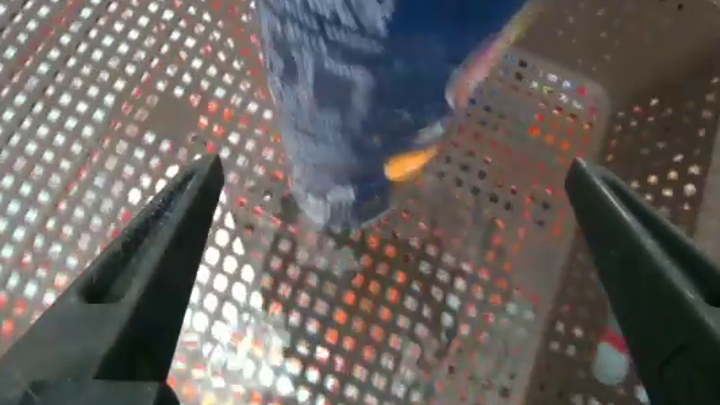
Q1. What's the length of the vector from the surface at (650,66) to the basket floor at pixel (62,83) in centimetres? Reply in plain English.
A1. The distance is about 36 cm.

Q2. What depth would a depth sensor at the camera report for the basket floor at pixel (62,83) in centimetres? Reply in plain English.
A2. I'd estimate 27 cm.

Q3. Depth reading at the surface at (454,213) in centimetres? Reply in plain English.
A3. 27 cm from the camera.

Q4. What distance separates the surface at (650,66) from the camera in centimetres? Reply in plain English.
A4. That's 27 cm.

